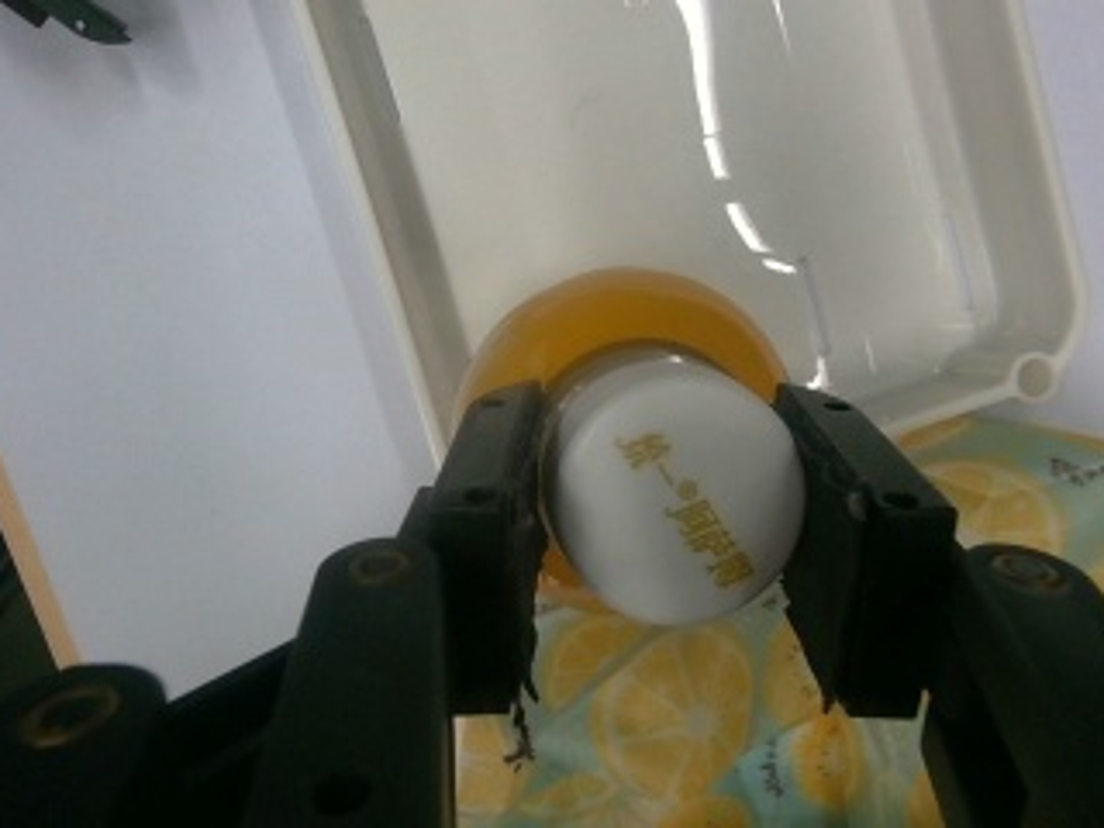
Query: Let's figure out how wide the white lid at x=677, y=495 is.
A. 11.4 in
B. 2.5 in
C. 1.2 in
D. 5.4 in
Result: C
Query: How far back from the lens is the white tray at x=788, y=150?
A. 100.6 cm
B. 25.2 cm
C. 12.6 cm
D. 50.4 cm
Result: B
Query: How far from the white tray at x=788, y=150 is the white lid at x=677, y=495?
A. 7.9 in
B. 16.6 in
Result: A
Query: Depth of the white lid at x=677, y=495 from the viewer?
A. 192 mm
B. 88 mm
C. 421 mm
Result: B
